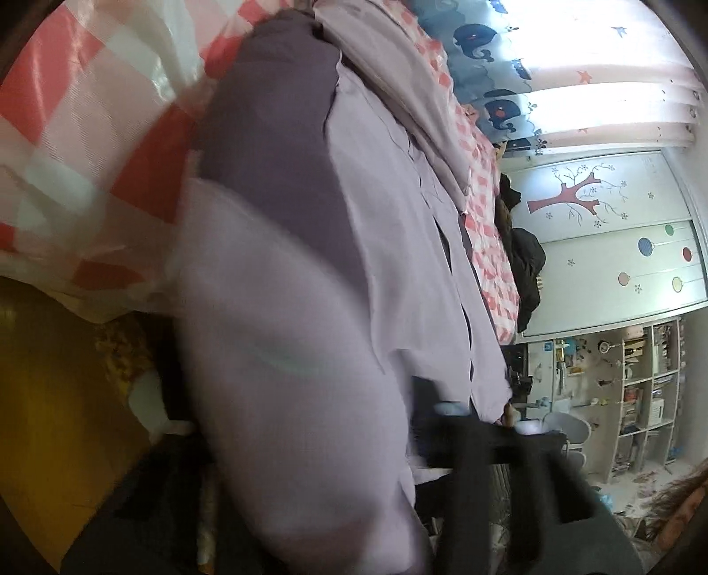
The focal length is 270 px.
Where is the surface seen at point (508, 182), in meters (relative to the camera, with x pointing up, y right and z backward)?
(0.783, 1.157, -1.663)

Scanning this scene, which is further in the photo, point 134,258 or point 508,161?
point 508,161

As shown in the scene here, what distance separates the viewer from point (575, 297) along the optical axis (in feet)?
4.510

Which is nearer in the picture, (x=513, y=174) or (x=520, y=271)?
(x=520, y=271)

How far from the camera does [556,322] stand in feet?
4.687

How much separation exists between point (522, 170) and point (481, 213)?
1.185 metres

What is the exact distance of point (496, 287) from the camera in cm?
100.4

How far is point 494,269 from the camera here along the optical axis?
1.029m

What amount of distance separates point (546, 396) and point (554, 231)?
115.6 centimetres

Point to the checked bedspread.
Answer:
[89, 132]

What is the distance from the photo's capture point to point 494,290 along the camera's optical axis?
96.3cm

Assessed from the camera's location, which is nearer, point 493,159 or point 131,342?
point 131,342

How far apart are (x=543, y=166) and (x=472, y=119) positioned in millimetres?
806

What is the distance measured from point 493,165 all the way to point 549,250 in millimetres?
771

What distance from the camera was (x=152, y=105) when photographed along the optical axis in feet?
0.239

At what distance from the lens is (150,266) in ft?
0.425

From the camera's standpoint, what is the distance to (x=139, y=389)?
312 mm

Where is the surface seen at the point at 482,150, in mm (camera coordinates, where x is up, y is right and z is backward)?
(726, 683, -1180)
